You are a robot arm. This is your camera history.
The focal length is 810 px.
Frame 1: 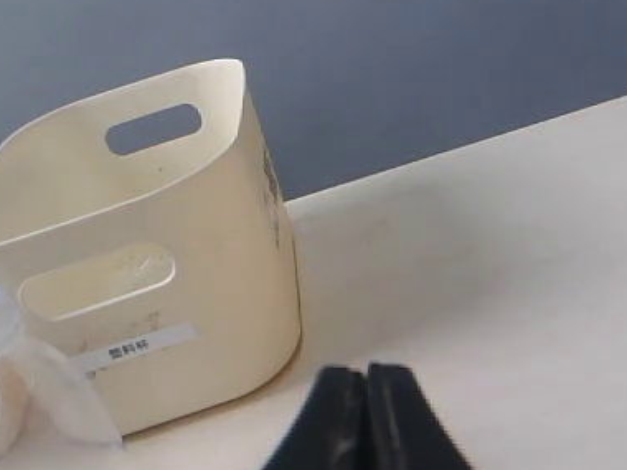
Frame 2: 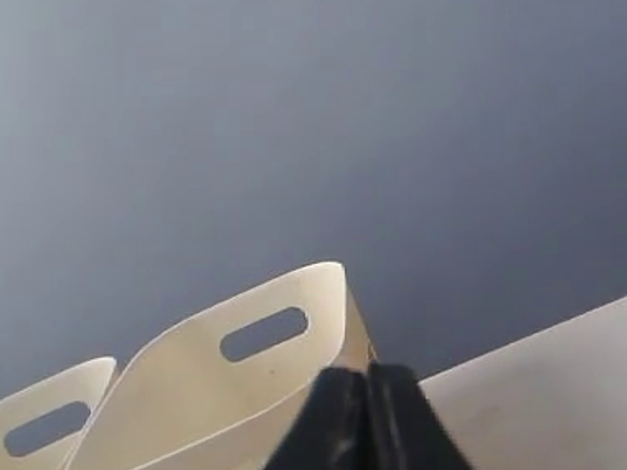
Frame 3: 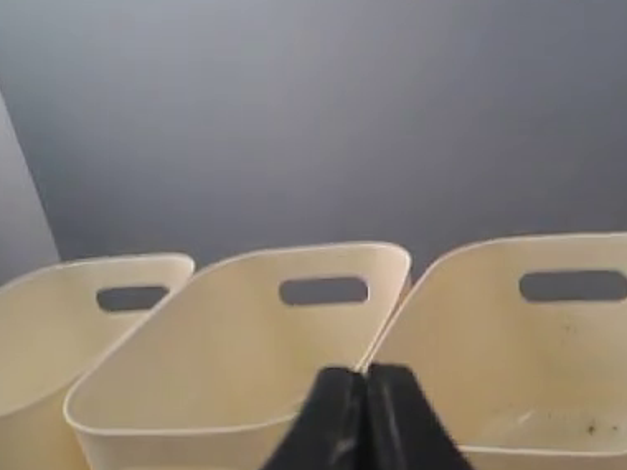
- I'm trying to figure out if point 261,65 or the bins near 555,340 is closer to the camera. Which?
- the bins near 555,340
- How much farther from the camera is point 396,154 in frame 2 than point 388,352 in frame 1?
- 17.1 inches
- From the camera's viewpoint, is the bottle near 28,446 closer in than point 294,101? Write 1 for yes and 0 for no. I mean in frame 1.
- 1
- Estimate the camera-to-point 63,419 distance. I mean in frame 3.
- about 20.1 inches
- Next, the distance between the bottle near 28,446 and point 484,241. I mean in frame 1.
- about 12.7 inches
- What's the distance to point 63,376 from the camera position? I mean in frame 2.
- about 27.3 inches
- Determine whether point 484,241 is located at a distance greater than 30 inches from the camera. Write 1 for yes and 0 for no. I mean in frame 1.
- 0
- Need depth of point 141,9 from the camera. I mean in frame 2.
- about 34.6 inches
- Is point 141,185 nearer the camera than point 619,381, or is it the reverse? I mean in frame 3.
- point 619,381
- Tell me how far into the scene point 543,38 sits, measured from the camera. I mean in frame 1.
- about 35.7 inches
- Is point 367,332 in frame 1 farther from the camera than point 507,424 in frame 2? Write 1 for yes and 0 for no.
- 0
